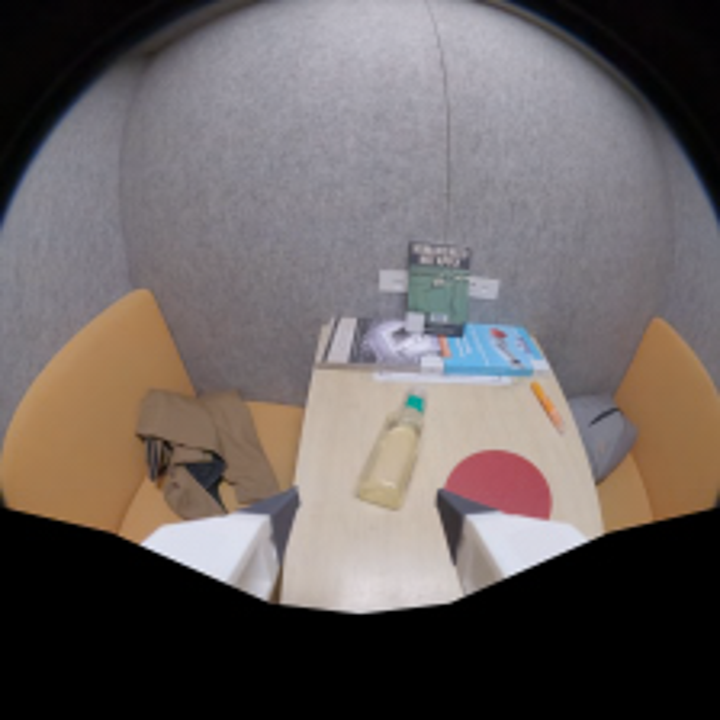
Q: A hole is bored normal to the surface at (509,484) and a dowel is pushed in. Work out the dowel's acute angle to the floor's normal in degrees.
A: 2
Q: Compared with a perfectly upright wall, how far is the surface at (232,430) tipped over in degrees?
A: 69
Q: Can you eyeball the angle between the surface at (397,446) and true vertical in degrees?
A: 87
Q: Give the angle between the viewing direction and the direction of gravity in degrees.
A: 53
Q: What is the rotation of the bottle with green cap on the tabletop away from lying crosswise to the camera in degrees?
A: 71
